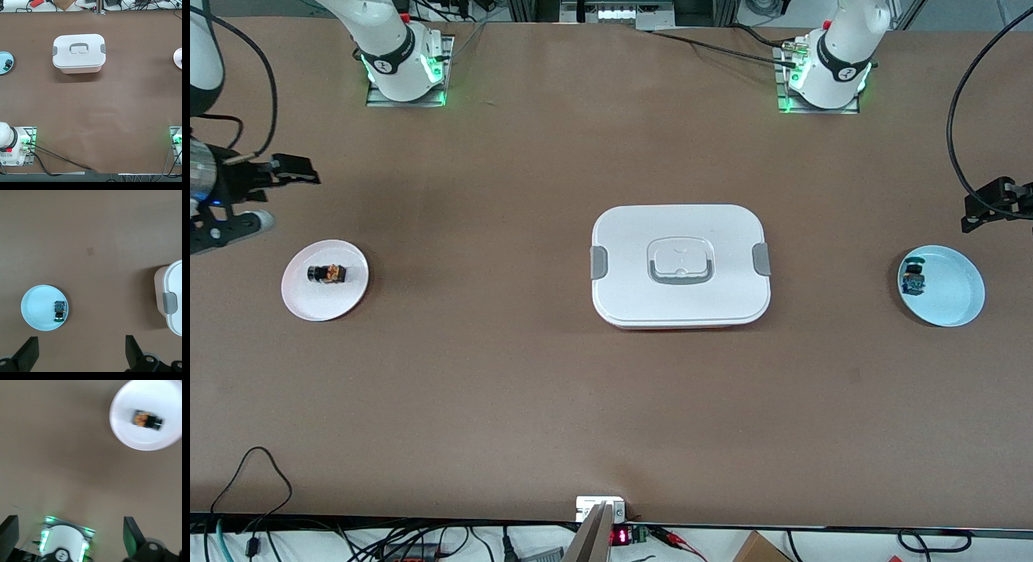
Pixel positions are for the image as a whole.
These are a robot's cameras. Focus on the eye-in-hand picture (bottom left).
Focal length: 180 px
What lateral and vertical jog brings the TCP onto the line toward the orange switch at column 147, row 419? right: 16.2 centimetres, up: 11.3 centimetres
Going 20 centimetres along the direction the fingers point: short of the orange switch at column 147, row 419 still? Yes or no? yes
